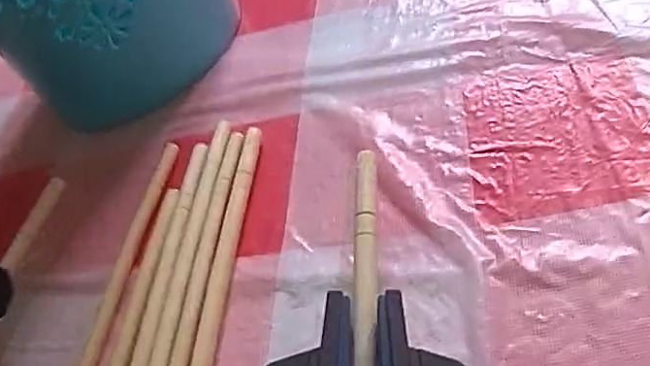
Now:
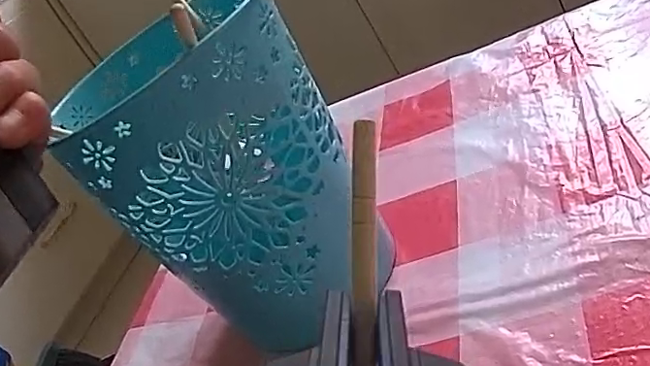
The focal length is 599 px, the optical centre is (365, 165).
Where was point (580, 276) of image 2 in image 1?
[462, 54]
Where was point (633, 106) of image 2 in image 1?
out of view
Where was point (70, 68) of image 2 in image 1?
out of view
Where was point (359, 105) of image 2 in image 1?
out of view
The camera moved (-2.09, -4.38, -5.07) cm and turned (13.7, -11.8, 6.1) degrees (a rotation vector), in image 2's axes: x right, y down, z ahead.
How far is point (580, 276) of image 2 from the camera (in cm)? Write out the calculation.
Match in image 1: (462, 54)
Lens distortion: too large to triangulate
Depth by eye ≈ 24.5 cm
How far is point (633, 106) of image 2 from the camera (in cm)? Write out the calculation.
Match in image 1: out of view, so can't triangulate
Depth by eye ≈ 30.8 cm
